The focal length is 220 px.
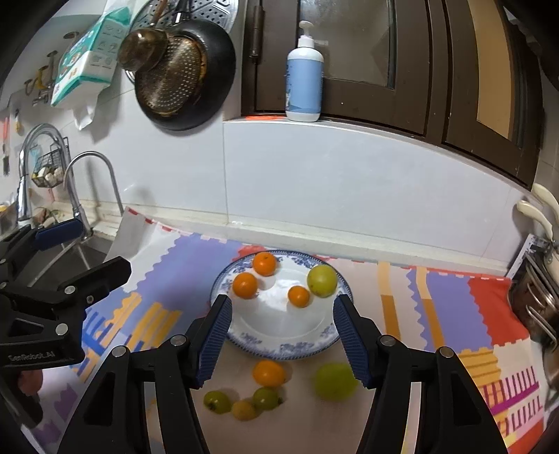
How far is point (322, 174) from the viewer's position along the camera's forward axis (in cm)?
34.3

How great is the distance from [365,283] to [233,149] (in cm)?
33.3

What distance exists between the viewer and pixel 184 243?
0.432 m

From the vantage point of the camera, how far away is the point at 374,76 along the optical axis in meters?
0.290

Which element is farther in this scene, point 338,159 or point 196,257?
point 196,257

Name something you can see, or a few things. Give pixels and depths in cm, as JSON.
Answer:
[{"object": "large green fruit", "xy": [334, 381], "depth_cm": 18.3}, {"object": "blue-and-white plate", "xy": [280, 349], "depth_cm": 24.4}]

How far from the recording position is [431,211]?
0.328 metres

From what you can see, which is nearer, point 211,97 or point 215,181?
point 211,97

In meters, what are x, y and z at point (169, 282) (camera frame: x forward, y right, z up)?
(0.339, -0.201, -0.075)

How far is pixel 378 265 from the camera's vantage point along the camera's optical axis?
38.4cm

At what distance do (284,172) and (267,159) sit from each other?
0.118ft

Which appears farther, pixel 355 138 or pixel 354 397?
pixel 355 138

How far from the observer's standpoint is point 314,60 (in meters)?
0.243

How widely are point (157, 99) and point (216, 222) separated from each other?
27.9cm

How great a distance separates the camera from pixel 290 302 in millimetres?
311

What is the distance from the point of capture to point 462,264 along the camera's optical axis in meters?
0.348

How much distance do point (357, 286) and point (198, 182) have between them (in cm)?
36.1

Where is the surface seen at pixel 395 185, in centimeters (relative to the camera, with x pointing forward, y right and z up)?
(32.2, 19.1, 9.3)
